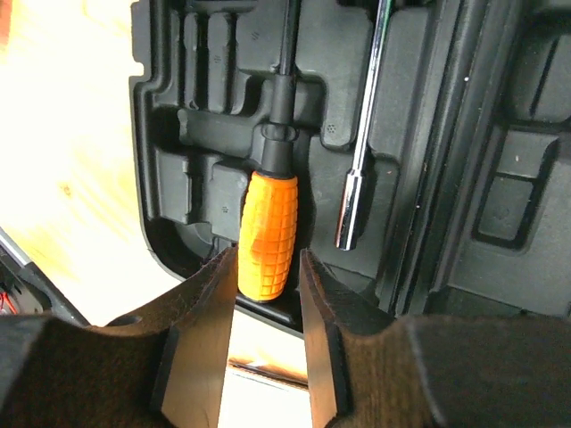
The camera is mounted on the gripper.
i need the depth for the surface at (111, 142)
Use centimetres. 24.6cm
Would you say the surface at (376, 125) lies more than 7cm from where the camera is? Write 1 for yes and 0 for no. 1
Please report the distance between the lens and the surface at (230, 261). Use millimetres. 128mm
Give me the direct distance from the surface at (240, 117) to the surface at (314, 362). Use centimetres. 12.6cm
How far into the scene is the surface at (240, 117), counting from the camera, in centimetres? 17.5cm
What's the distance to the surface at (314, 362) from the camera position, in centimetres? 8.9cm
